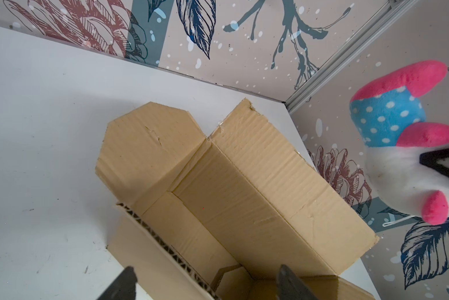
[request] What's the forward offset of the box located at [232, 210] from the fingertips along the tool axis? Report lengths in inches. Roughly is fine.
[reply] Looks like 7 in.
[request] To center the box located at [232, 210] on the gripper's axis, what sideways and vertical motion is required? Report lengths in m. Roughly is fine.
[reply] The sideways and vertical offset from the gripper's axis to the box located at [232, 210] is 0.04 m to the right and 0.10 m down.
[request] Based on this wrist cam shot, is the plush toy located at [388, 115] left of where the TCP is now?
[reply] no
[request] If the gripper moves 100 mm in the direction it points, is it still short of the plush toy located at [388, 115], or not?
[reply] yes
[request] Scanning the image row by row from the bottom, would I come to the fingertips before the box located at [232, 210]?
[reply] Yes.
